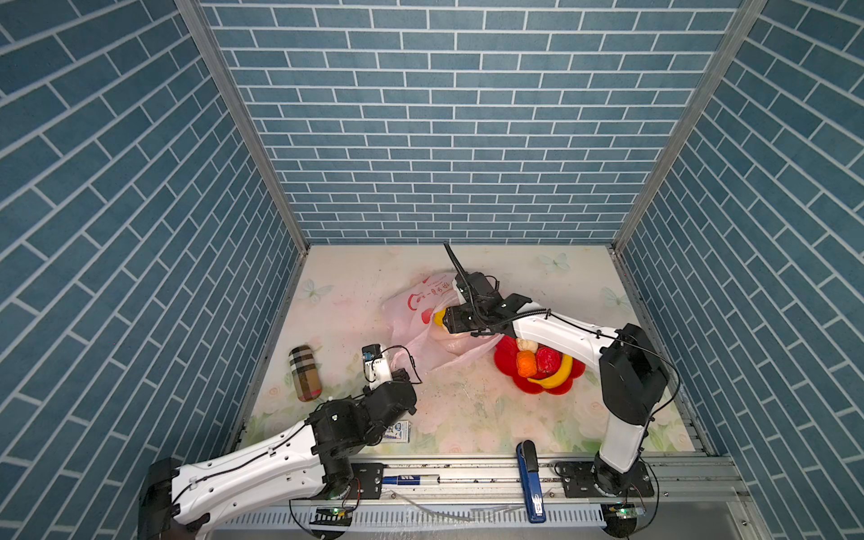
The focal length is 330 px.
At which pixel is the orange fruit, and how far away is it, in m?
(525, 358), 0.889 m
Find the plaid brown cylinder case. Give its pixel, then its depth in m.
(307, 379), 0.875 m
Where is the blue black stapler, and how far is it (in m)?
(525, 446), 0.757 m
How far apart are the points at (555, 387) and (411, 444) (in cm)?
39.1
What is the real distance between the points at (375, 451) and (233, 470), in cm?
38.7
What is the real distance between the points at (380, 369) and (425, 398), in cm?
25.0
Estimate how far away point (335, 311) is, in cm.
106.1
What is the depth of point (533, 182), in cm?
106.1
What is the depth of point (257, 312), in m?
0.98
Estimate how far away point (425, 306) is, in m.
0.91
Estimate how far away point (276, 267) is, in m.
1.09
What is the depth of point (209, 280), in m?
0.78
